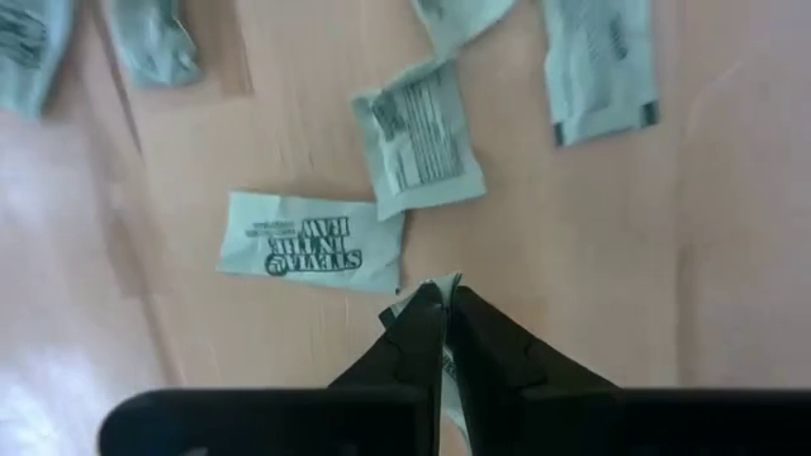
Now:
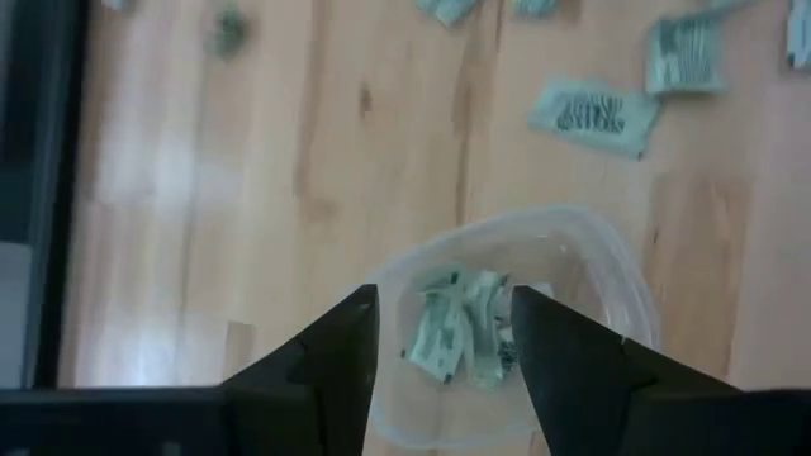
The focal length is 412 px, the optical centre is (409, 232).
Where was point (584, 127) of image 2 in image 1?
[305, 268]
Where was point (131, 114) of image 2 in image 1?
out of view
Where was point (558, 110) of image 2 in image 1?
[260, 252]
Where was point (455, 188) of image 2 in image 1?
[160, 374]
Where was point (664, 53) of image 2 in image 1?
[389, 135]
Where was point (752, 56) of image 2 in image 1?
[511, 125]
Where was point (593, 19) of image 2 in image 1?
[272, 85]
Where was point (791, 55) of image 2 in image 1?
[558, 125]
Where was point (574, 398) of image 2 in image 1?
on the gripper
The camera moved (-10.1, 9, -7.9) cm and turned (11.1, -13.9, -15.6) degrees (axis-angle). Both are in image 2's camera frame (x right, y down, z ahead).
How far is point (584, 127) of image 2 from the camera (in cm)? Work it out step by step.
In image 1: (305, 268)
Lens distortion: small
With the camera's turn undone = (305, 268) rotated by (-11.1, 13.9, 15.6) degrees = (388, 331)
Parallax in y = 331 − 127 = 204 px
Pixels from centre = 331 − 232 = 99 px
Depth = (focal length × move down − pixels from centre × move ahead) ÷ parallax = (412 × 9 − 99 × (-7.9)) ÷ 204 = (3708 − (-782.1)) ÷ 204 = 4490.1 ÷ 204 = 22.0 cm
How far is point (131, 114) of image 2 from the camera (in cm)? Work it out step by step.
In image 1: out of view, so can't triangulate
Depth ≈ 34.0 cm
